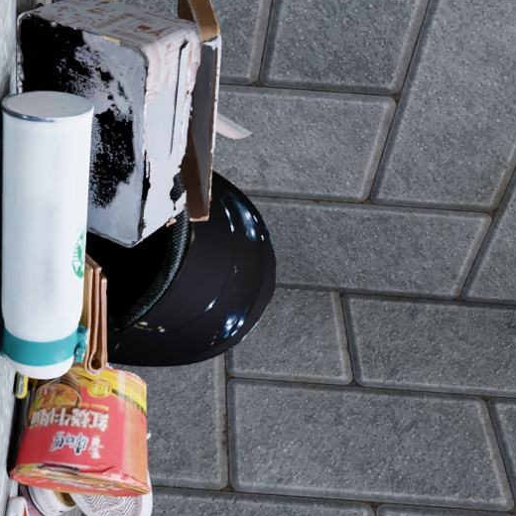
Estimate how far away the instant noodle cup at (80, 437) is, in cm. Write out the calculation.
Edge pixels: (9, 471), (147, 470)
Physical span: about 13.6 cm
Span in pixels = sqrt((147 - 9)^2 + (471 - 470)^2) = 138 px
Focal length: about 910 px
Distance from the camera = focal length * physical span / span in pixels = 910 * 13.6 / 138 = 89.7 cm
